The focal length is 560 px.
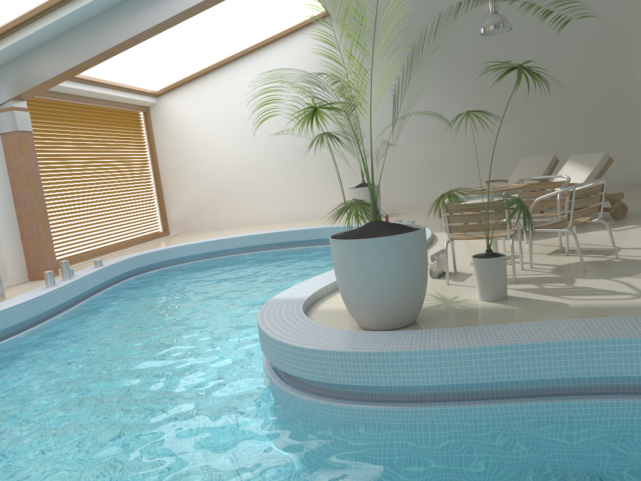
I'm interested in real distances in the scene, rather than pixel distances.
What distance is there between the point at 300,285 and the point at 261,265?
357 centimetres

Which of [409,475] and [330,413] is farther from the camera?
[330,413]

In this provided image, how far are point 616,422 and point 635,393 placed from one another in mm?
370

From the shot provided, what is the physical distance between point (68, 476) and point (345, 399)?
5.02 ft

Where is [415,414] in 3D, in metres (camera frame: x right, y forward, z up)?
(0.52, 3.01, -0.94)

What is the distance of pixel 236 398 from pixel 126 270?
596 centimetres

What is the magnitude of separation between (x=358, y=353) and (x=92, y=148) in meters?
9.49

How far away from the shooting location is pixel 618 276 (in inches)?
170

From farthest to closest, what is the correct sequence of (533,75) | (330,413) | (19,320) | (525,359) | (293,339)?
(19,320) → (533,75) → (293,339) → (330,413) → (525,359)

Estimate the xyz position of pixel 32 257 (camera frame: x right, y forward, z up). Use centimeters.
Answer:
(-428, 825, -26)

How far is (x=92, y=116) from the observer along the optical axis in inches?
436

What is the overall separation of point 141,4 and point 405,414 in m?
6.56

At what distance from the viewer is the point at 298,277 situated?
7318 mm

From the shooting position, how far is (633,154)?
10.9 meters

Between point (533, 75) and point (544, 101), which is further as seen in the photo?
point (544, 101)

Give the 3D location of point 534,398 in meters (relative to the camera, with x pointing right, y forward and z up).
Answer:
(1.16, 3.00, -0.85)

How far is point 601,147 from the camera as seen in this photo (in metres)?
11.0

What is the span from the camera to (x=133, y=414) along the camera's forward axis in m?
3.48

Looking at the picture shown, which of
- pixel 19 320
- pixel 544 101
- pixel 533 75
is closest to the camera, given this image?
pixel 533 75

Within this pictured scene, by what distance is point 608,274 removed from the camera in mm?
4424

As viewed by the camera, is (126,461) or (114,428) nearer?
(126,461)

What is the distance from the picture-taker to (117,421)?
11.2 ft

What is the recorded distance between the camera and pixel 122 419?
343 centimetres
